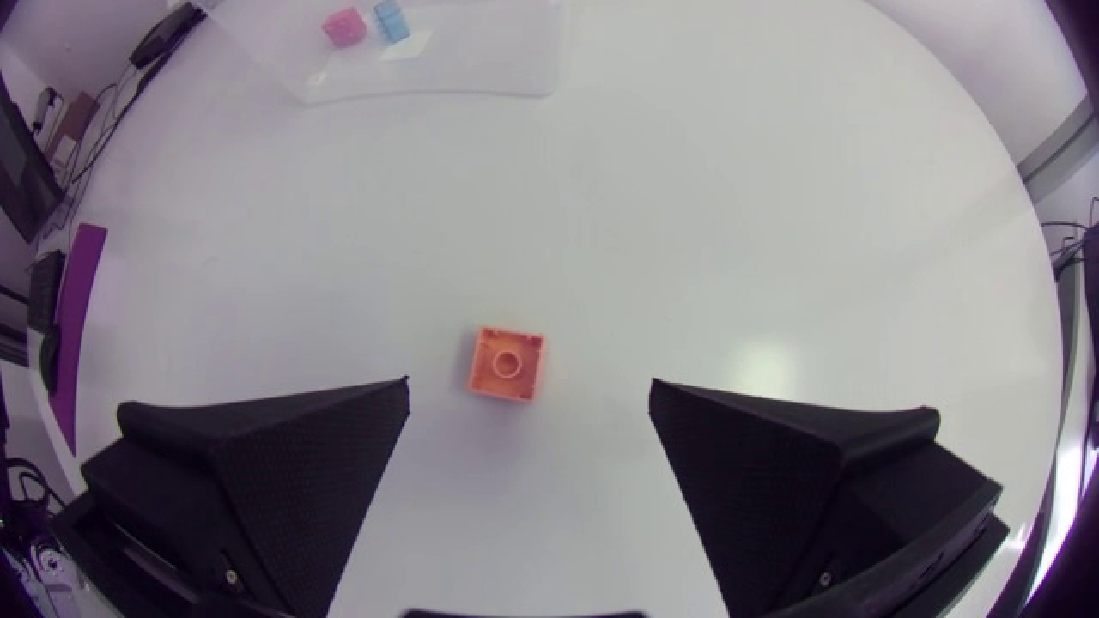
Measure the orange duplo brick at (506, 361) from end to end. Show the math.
Real span: about 3.2 cm
Opposite edges: (500, 398), (511, 332)
Span in pixels = sqrt((511 - 500)^2 + (398 - 332)^2) = 67 px
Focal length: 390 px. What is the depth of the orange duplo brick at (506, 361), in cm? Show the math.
Distance = focal length * real span / span in pixels = 390 * 3.2 / 67 = 18.6 cm
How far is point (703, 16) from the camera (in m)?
0.263
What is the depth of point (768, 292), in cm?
19.4
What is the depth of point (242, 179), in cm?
26.0
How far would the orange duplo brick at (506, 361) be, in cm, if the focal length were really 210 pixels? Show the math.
Distance = focal length * real span / span in pixels = 210 * 3.2 / 67 = 10.0 cm
